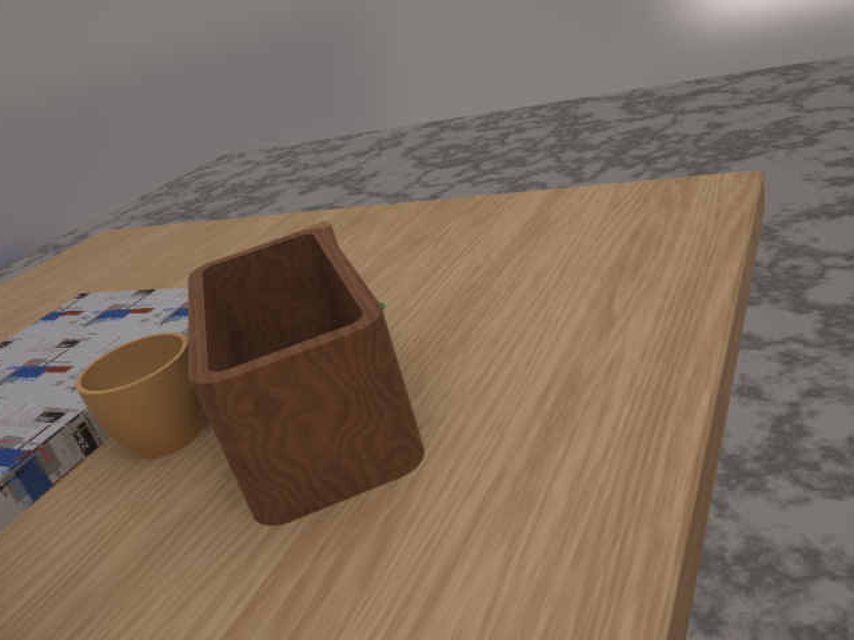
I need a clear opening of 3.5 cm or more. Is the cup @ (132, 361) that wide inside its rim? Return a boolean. True
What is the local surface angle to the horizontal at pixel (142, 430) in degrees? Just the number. 78
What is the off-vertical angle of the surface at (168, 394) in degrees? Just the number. 5
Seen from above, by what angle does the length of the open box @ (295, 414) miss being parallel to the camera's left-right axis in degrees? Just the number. 72
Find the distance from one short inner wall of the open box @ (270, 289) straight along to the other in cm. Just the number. 12.6
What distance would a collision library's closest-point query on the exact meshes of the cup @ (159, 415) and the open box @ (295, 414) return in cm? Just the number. 0.9
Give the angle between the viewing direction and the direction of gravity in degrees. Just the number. 64
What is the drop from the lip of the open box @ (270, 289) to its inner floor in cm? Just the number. 5.9
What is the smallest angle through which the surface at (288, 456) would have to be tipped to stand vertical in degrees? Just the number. 0
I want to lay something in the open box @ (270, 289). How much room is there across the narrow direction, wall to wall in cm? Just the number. 5.9
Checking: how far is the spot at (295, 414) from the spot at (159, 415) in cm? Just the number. 9.8
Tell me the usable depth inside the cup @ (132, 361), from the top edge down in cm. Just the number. 4.1
